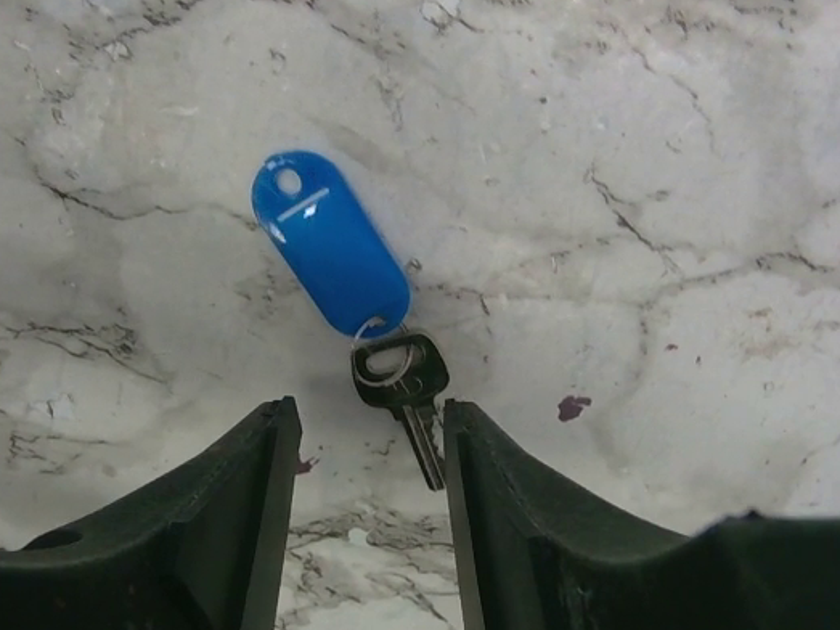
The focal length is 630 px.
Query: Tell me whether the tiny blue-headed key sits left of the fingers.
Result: Yes
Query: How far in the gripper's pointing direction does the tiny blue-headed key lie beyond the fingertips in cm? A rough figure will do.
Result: 3 cm.
